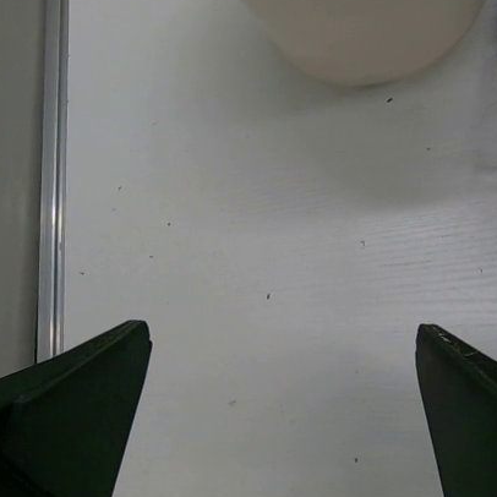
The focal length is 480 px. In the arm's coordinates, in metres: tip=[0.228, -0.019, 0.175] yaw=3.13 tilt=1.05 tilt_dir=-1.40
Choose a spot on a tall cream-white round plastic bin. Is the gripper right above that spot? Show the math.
Tall cream-white round plastic bin: pixel (353, 33)
Where the gripper would land: (371, 339)
Offset right in the image ~ 0.004 m
Offset up in the image ~ 0.170 m
Image right, in the arm's axes = (cos(yaw), sin(yaw)) = (cos(3.13), sin(3.13)) = (-1.000, 0.012)
Image up, in the arm's axes = (-sin(yaw), cos(yaw)) = (-0.012, -1.000)
Move = offset right * image right + offset up * image up = 0.004 * (-1.000, 0.012) + 0.170 * (-0.012, -1.000) = (-0.006, -0.170) m
Target = tip + move = (0.228, -0.019) + (-0.006, -0.170) = (0.222, -0.189) m
Distance to move = sqrt((-0.006)**2 + (-0.170)**2) = 0.170 m
Lined up (within 0.02 m)? 0.170 >= 0.02, so no
